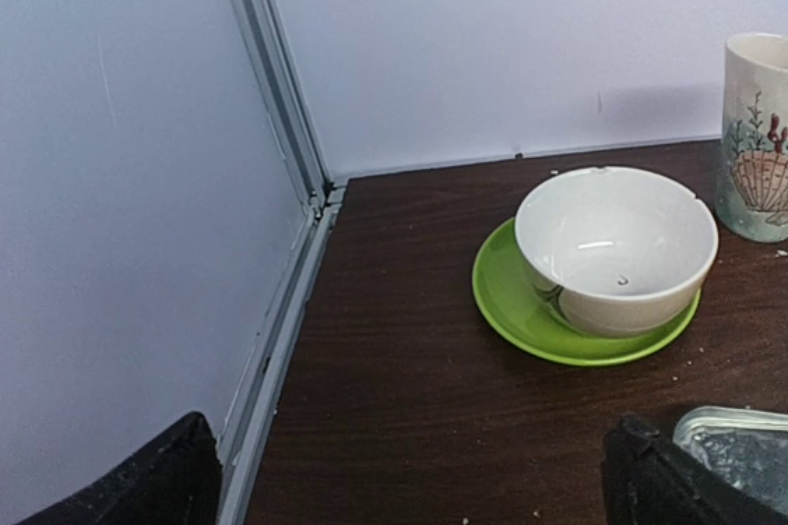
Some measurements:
Of the white bowl located at 615,239 and the shell-patterned mug located at 783,81, the one the claw is nearest to is the white bowl.
The lateral correction needed for the green saucer located at 510,305 is to the right.
Looking down the gripper's axis, the fingertips are behind the green saucer located at 510,305 by 17.1 centimetres.
